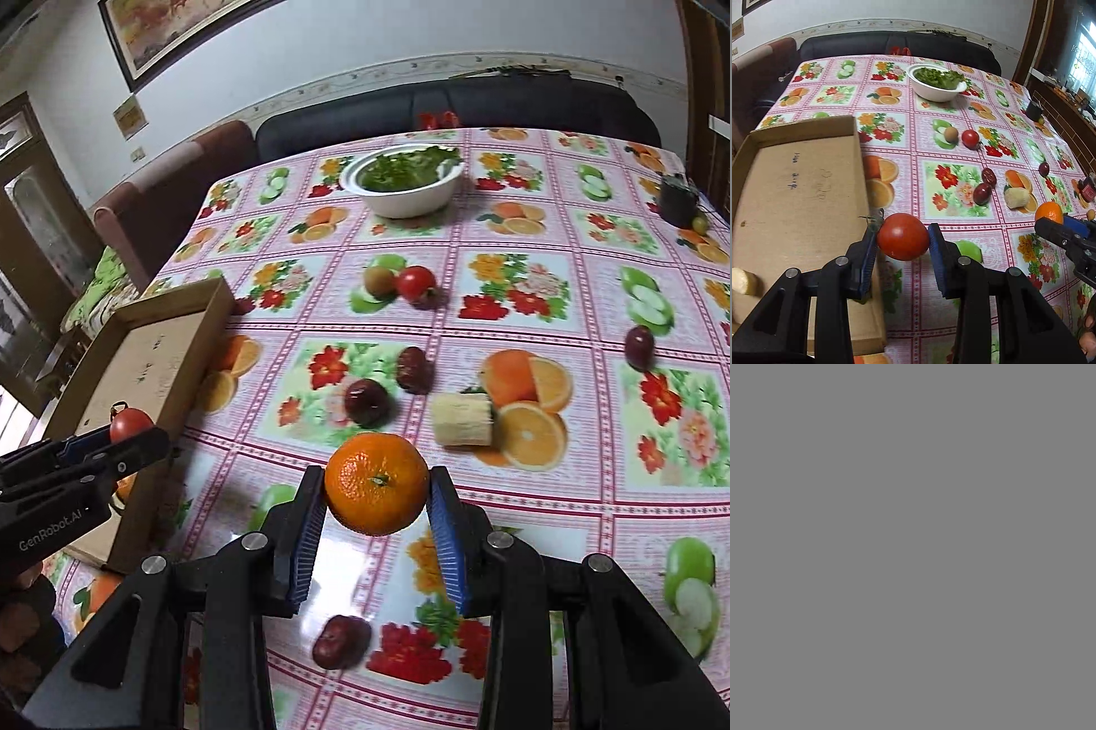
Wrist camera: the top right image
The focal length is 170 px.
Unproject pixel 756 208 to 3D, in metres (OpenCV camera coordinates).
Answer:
(-0.206, 0.035, 0.155)

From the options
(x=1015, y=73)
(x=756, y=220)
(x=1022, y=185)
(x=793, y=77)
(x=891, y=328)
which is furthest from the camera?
(x=1015, y=73)

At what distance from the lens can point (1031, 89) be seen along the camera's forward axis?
1067 mm

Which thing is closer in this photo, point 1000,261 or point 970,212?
point 1000,261

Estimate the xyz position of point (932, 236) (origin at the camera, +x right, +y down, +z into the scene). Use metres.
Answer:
(0.012, 0.035, 0.106)

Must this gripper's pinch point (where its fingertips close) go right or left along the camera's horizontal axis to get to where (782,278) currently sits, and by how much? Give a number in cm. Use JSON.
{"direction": "left", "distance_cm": 5.3}

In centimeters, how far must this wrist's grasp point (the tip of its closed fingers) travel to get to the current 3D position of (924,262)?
6.7

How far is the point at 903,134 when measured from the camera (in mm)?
290

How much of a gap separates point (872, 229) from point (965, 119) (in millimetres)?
329

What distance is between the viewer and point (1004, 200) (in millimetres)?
237

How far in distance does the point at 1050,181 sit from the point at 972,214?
23.4cm

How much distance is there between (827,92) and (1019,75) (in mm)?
1718

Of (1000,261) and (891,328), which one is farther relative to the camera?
(1000,261)

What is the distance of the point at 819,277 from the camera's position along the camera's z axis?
60 mm

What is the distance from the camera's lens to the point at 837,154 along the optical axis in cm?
23.7

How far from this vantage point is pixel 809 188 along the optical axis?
0.629 ft

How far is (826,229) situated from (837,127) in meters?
0.165

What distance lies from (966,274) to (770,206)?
229mm

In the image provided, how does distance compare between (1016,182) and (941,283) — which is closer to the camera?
(941,283)

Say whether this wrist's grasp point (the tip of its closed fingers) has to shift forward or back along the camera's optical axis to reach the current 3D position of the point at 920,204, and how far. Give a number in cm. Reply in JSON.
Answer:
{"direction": "forward", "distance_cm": 8.4}

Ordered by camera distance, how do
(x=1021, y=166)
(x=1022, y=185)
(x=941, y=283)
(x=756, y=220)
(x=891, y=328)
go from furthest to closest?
1. (x=1021, y=166)
2. (x=1022, y=185)
3. (x=756, y=220)
4. (x=891, y=328)
5. (x=941, y=283)

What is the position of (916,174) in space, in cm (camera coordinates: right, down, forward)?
(0.3, -1.1, 24.1)

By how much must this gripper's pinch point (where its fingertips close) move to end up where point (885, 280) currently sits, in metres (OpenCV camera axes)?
(-0.018, 0.063, 0.022)

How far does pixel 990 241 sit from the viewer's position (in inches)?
7.65

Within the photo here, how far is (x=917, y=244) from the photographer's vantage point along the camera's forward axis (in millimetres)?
101

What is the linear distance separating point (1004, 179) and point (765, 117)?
0.528 meters

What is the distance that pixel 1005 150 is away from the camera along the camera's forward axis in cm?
31.4
